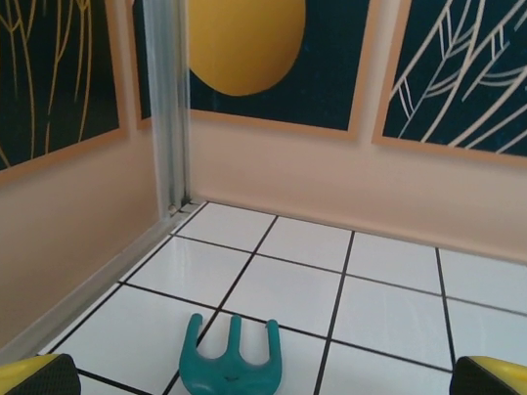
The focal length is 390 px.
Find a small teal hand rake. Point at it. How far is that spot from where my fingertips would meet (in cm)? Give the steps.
Where the fingertips would meet: pixel (265, 373), depth: about 9.4 cm
Small teal hand rake: pixel (230, 363), depth: about 26.9 cm
Ahead = object depth - fingertip depth = 26.9 - 9.4 = 17.5 cm
Right of the fingertips: about -2.2 cm
Down from the fingertips: about 5.6 cm
Distance = sqrt(ahead^2 + right^2 + down^2) = sqrt(17.5^2 + (-2.2)^2 + 5.6^2) = 18.5 cm
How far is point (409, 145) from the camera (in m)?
0.46
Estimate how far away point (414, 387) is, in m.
0.28
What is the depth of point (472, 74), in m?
0.41
